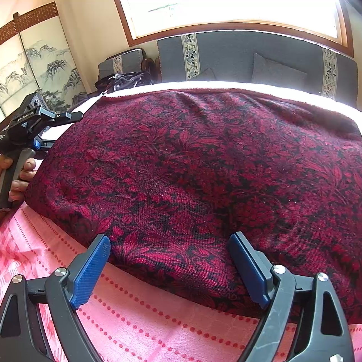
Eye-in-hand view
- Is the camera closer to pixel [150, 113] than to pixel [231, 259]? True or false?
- False.
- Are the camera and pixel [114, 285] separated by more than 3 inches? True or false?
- True.
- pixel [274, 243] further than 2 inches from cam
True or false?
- True.
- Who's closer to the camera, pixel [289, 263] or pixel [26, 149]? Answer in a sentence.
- That's pixel [289, 263].
